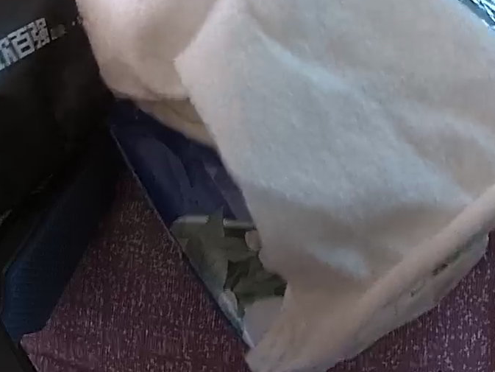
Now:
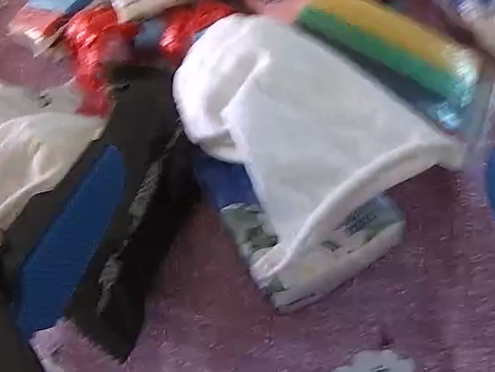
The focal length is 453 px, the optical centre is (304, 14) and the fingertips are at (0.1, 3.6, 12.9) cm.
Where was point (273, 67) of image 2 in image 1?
out of view
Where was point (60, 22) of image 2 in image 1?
out of view
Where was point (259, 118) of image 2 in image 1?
[260, 92]
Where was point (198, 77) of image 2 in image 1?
out of view
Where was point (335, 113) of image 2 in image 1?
[412, 79]
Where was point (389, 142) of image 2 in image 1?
out of view
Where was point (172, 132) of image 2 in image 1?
[66, 60]
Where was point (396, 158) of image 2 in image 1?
out of view
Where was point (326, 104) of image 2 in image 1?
[395, 58]
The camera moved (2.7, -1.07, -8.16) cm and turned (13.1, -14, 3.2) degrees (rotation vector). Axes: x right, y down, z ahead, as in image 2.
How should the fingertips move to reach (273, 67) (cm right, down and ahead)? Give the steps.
In image 1: out of view, so can't triangulate
Depth ≈ 15.3 cm
Right of the camera = (x − centre x) × depth ÷ focal length = (273 − 304) × 15.3 ÷ 453 = -1.0 cm
Down from the camera = (y − centre y) × depth ÷ focal length = (67 − 14) × 15.3 ÷ 453 = 1.8 cm
Offset = (right, down, depth) − fingertips = (-1.0, 1.8, 15.3) − (0.1, 3.6, 12.9) = (-1.1, -1.8, 2.4) cm
Between the fingers? no
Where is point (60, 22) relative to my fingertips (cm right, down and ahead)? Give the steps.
In image 1: out of view, so can't triangulate
Depth ≈ 26.2 cm
Right of the camera ≈ -15.7 cm
Down from the camera ≈ 0.5 cm
Offset = (right, down, depth) − fingertips = (-15.7, 0.5, 26.2) − (0.1, 3.6, 12.9) = (-15.8, -3.1, 13.3) cm
Between the fingers? no
